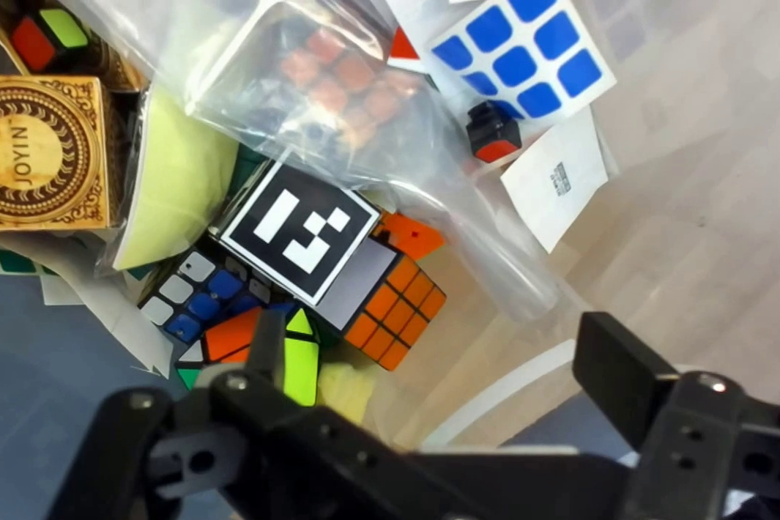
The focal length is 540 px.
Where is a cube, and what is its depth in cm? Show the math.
Pixel: (379, 306)
Endpoints: (350, 344), (413, 259)
Size in pixels = √((413 - 350)² + (344 - 259)²) = 106 px
Real size ≈ 5.6 cm
Distance = focal length · real size / size in pixels = 540 · 5.6 / 106 = 28.5 cm
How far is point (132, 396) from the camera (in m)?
0.107
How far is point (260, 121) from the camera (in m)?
0.229
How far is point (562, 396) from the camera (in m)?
0.252
